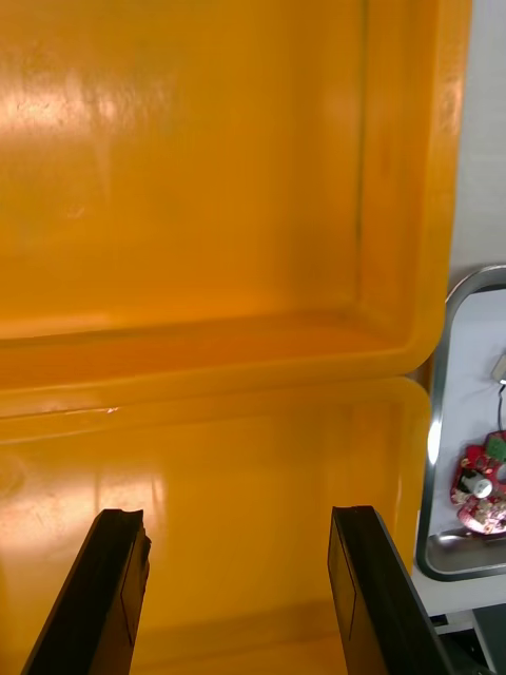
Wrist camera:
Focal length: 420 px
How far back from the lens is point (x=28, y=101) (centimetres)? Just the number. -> 21.7
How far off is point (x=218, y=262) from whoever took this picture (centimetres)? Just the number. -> 25.7
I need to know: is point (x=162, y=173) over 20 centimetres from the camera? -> yep
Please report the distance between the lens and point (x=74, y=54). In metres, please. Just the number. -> 0.213
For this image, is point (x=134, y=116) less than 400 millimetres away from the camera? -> yep
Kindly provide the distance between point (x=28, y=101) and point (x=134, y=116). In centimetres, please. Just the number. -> 5.5
